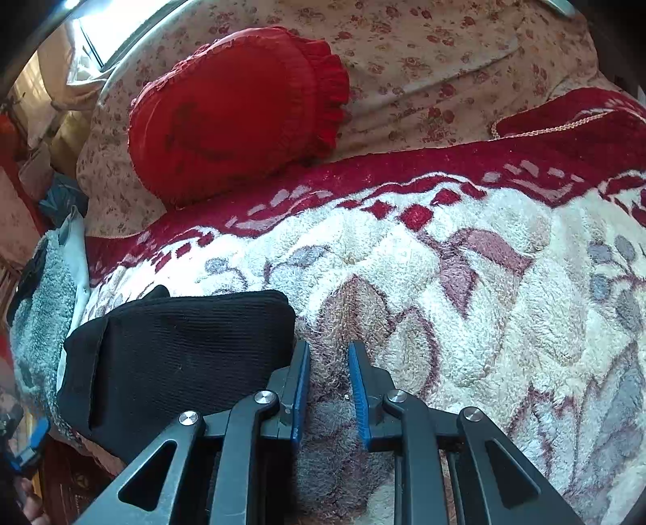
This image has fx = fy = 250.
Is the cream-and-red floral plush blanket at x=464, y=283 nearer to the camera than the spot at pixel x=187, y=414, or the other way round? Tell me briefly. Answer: That would be the spot at pixel x=187, y=414.
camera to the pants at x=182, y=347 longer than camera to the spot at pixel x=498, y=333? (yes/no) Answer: yes
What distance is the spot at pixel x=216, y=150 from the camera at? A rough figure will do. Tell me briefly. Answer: Approximately 31 cm.
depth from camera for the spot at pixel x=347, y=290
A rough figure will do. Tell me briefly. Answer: Estimated at 14 cm.
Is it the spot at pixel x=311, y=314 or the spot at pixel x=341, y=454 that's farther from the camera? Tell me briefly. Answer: That's the spot at pixel x=311, y=314.
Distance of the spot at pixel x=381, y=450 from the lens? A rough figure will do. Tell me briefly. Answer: Roughly 7 cm.
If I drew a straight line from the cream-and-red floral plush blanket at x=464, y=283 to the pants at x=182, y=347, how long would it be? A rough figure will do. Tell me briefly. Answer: Approximately 16 cm.
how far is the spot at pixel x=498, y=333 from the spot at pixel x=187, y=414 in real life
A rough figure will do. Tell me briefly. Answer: It's about 14 cm.
